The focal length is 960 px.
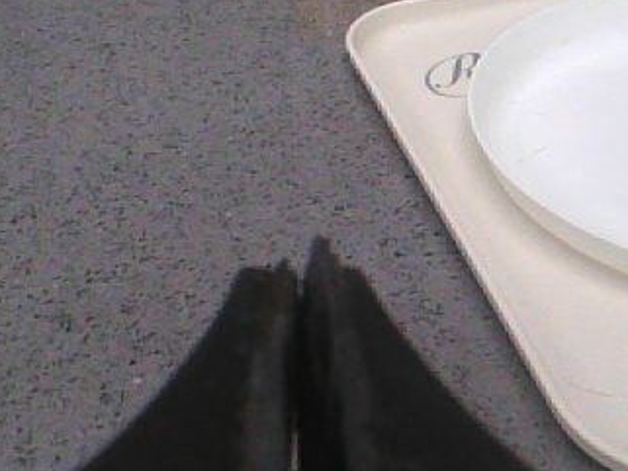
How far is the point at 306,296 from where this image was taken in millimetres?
122

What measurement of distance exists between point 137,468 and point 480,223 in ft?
0.921

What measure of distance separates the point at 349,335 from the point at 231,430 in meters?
0.022

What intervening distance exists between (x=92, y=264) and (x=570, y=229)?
166mm

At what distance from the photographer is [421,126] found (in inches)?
15.56

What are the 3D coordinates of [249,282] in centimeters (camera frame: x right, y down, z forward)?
(-0.8, 0.6, 11.6)

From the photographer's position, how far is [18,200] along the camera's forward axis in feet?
1.239

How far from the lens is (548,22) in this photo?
0.423m

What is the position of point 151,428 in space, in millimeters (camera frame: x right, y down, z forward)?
(-14, 16, 83)

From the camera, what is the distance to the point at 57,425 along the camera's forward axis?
0.294 m

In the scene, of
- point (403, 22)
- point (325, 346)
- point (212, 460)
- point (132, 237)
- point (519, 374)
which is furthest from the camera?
point (403, 22)

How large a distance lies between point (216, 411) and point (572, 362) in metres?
0.228

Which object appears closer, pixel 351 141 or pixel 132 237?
pixel 132 237

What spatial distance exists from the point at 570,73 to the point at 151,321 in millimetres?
214

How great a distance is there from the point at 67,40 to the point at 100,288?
18.9 centimetres

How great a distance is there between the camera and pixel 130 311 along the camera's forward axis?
1.074 feet

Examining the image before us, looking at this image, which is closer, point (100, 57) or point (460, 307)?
point (460, 307)

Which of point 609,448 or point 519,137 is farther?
point 519,137

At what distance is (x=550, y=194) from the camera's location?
1.163 ft

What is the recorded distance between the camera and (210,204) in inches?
14.47

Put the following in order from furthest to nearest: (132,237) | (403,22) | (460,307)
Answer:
(403,22) > (132,237) > (460,307)

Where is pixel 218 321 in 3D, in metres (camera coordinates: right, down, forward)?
(-0.010, 0.009, 0.107)

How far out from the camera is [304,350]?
11.3 centimetres
